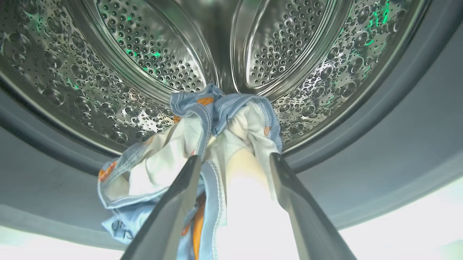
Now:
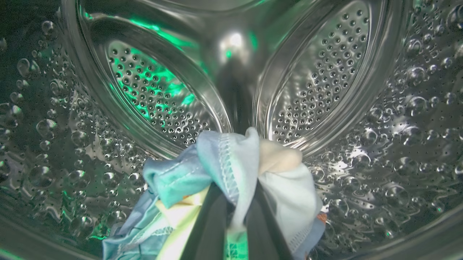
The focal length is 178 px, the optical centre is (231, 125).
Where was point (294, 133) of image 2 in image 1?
[268, 74]
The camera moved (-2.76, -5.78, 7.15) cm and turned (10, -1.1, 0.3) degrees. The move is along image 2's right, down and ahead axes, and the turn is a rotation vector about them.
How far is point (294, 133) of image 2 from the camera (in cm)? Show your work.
Match in image 1: (268, 74)
Lens distortion: small
Without the rotation = (268, 74) rotated by (-10, 1.1, -0.3) degrees = (270, 106)
Disparity in y = 106 − 133 = -27 px
Pixels from centre = 106 − 125 = -19 px
Depth = (focal length × move down − pixels from centre × move ahead) ÷ disparity = (178 × (-5.78) − (-19) × 7.15) ÷ (-27) = (-1028.84 − (-135.85)) ÷ (-27) = -892.99 ÷ (-27) = 33.1 cm
